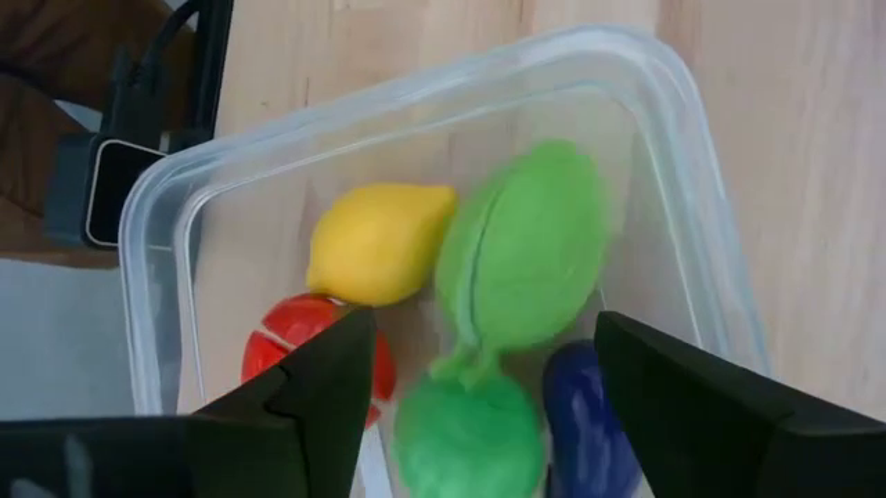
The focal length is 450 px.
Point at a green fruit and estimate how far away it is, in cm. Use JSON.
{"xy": [468, 454], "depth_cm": 12.7}
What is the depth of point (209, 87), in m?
0.222
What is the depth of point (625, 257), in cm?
16.5
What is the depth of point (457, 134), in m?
0.186
